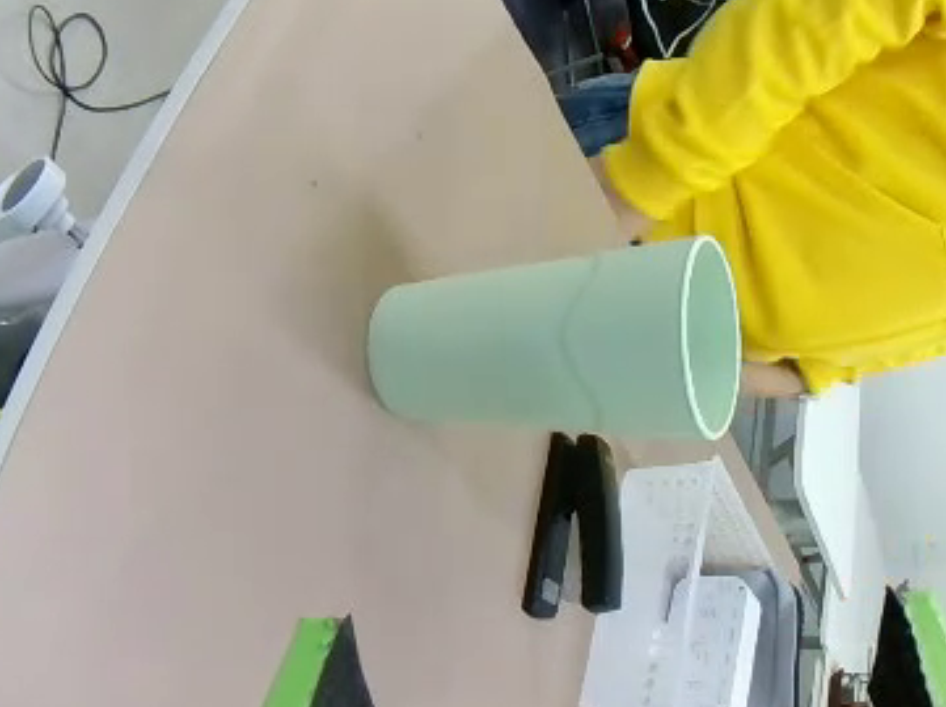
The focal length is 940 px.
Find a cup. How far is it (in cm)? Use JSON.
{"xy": [548, 344], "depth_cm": 39.3}
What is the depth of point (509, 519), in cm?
56.4
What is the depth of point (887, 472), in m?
3.32
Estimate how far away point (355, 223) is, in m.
0.44
